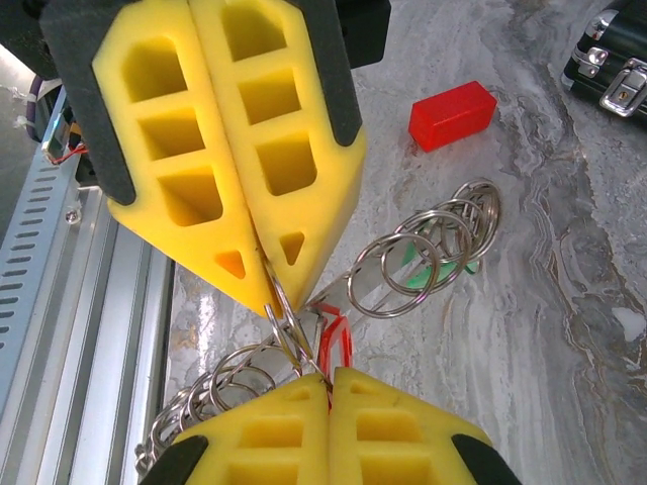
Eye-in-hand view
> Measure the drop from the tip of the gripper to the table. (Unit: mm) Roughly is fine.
148 millimeters
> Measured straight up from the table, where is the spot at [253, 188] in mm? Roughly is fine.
187 millimeters
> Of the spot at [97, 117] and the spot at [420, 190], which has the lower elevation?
the spot at [420, 190]
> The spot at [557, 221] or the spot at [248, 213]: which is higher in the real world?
the spot at [248, 213]
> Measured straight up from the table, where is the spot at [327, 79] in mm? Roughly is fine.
198 millimeters
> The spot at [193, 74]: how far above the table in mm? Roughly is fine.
201 millimeters
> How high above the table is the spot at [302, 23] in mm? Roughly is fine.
204 millimeters
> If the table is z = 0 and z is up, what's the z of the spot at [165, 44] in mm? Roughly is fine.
204 millimeters
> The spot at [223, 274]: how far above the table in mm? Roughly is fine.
178 millimeters
